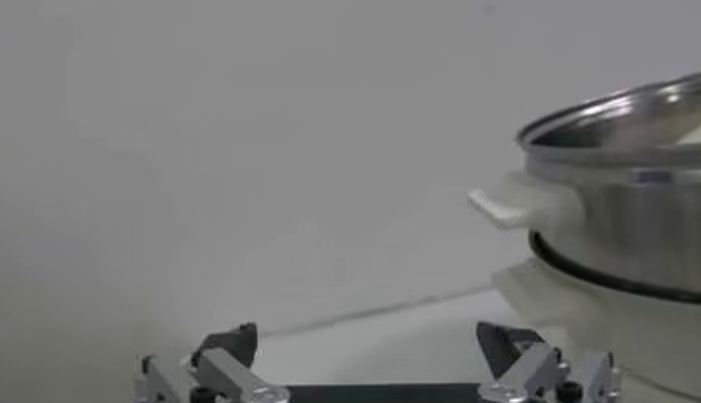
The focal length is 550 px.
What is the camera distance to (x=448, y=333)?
600 millimetres

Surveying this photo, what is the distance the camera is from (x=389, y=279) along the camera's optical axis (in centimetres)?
69.4

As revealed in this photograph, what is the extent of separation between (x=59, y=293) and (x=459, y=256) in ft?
1.686

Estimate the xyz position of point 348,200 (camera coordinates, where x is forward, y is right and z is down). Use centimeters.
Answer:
(67.4, -0.3, -0.1)

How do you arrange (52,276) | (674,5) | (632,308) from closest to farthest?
(632,308) < (674,5) < (52,276)

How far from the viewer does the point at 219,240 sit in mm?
686

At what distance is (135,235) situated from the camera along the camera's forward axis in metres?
0.685

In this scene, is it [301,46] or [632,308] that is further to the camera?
[301,46]

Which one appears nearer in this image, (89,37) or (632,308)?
(632,308)

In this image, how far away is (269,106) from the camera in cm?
65.0

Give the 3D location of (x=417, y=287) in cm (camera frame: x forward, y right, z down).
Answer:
(69.7, 8.4, 10.9)

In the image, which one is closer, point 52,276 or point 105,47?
point 105,47

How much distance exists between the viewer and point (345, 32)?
63.1 cm

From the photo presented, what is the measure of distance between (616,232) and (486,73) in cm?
40.0

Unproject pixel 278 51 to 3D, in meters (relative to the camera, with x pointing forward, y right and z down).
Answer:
(0.636, -0.084, -0.173)

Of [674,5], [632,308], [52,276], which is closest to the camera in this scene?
[632,308]

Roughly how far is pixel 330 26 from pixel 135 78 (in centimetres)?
23.7

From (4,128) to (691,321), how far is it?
28.27 inches

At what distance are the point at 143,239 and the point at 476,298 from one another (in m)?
0.417

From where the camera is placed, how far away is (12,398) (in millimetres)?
736

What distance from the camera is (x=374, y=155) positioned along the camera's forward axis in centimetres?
66.2

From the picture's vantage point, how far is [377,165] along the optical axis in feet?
2.179

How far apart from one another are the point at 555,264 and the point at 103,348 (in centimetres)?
61.5
